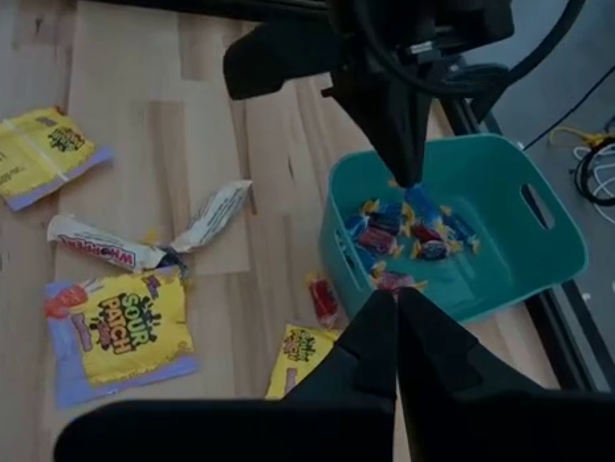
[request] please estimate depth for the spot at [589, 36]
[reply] The depth is 99.5 inches.
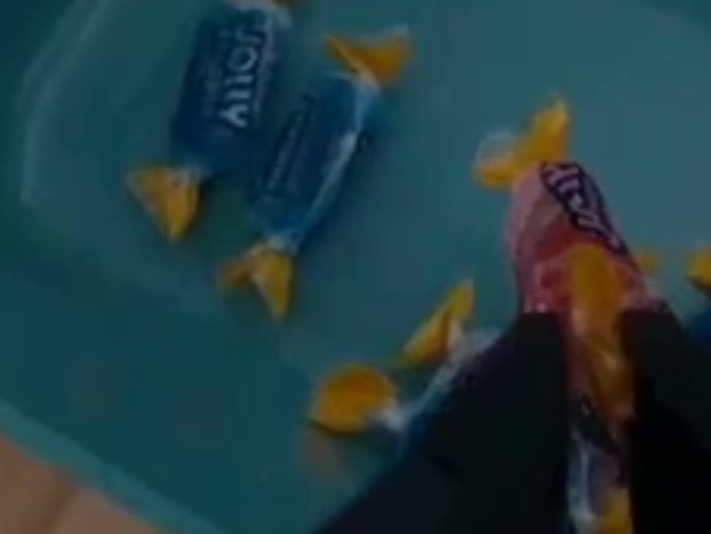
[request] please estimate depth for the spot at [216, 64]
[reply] The depth is 7.2 inches.
